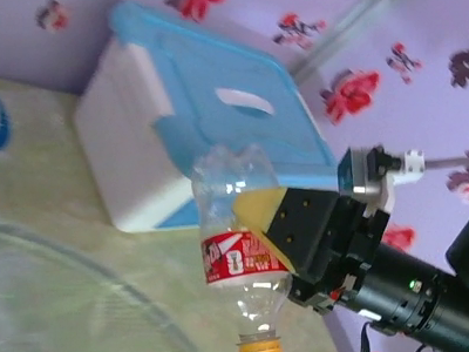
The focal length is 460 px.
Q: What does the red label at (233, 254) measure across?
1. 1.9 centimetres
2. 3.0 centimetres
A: 2. 3.0 centimetres
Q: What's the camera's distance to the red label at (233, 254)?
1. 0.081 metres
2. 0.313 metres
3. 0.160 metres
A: 2. 0.313 metres
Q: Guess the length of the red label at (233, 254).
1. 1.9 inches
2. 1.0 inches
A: 1. 1.9 inches
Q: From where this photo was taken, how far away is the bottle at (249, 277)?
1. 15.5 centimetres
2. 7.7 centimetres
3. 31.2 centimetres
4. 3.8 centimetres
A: 3. 31.2 centimetres
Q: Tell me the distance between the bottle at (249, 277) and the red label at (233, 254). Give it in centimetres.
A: 1.9 centimetres
